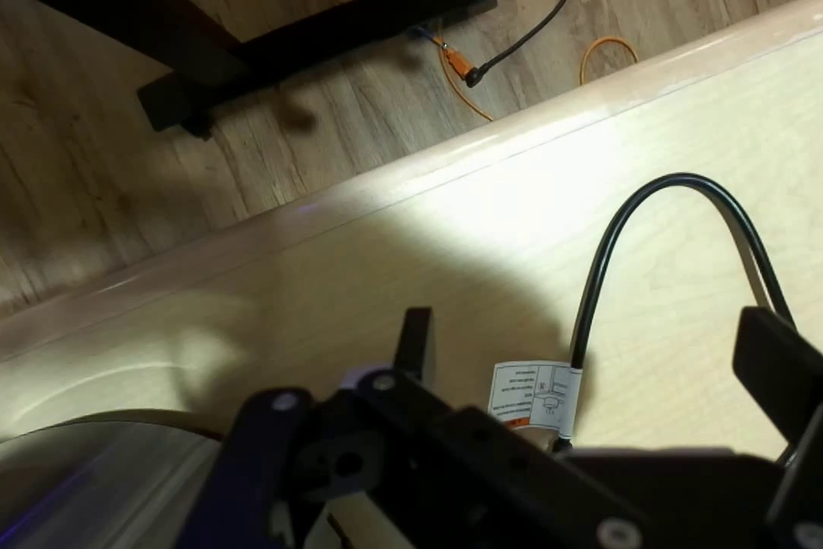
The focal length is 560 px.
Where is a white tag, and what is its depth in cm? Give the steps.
Pixel: (529, 382)
Opposite edges: (528, 426), (532, 361)
Size in pixels = sqrt((532 - 528)**2 + (426 - 361)**2) = 65 px
True size ~ 4.4 cm
Distance = focal length * true size / size in pixels = 560 * 4.4 / 65 = 37.9 cm
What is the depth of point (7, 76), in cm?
105.1
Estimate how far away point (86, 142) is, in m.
1.069
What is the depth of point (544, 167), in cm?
34.8
